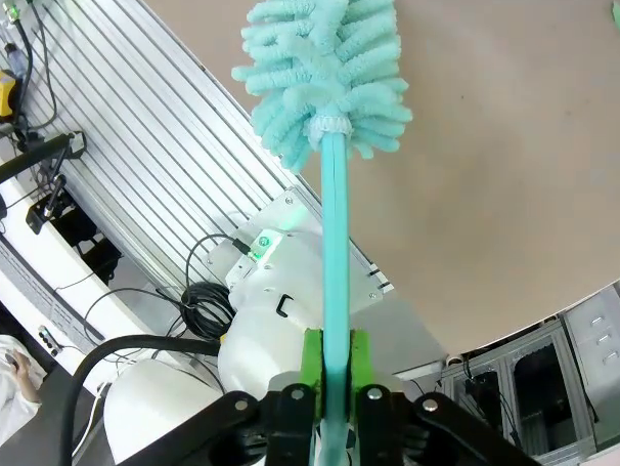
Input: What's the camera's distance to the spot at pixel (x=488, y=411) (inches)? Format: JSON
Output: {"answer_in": 48.2}
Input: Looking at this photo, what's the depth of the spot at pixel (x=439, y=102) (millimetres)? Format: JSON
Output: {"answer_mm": 312}
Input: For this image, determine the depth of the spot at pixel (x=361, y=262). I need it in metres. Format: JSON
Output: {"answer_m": 0.567}
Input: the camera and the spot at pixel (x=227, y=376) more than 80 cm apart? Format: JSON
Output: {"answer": false}
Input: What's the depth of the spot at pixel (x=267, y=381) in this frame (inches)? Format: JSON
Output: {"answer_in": 15.0}
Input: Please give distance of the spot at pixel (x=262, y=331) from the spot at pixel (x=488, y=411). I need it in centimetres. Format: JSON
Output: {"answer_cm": 125.5}
